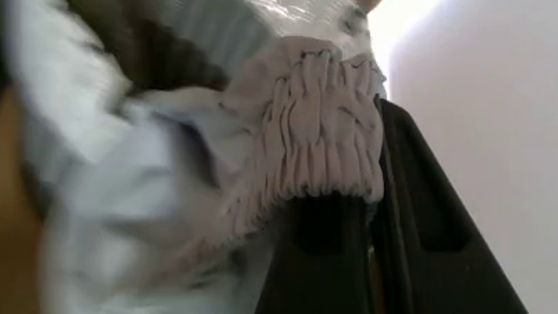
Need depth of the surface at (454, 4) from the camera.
Roughly 81.4 centimeters.
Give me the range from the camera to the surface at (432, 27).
Roughly 85.7 centimeters.
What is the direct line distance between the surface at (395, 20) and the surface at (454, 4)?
Roughly 16.3 centimeters.
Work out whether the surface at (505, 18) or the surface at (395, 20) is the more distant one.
The surface at (395, 20).
